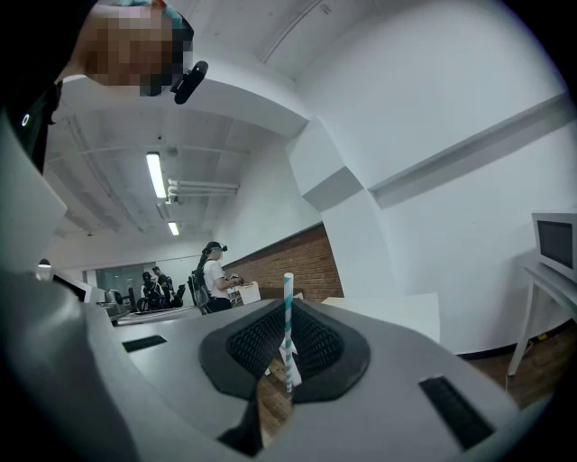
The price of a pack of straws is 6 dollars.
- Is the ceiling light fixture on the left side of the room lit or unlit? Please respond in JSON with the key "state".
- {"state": "lit"}
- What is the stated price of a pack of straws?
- The stated price of a pack of straws is 6 dollars.
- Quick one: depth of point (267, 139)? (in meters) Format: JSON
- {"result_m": 1.72}
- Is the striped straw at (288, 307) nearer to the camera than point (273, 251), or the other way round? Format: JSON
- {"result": "striped straw at (288, 307)"}
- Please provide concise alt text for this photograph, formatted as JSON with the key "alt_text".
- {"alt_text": "Wide-angle view from a gripper in a white-walled room, with a striped stick-like object between its dark jaws and a person standing in the background."}
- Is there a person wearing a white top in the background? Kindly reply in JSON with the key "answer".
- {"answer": "yes"}
